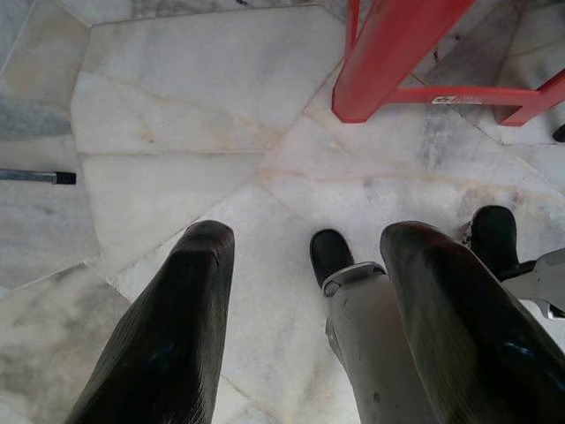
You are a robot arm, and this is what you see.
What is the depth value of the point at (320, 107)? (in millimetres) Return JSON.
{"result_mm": 634}
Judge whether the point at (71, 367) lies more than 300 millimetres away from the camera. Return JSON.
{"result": true}
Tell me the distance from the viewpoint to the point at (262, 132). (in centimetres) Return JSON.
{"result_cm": 63.7}
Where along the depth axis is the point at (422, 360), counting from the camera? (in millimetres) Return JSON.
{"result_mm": 81}
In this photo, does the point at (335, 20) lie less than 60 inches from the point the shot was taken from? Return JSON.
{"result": true}
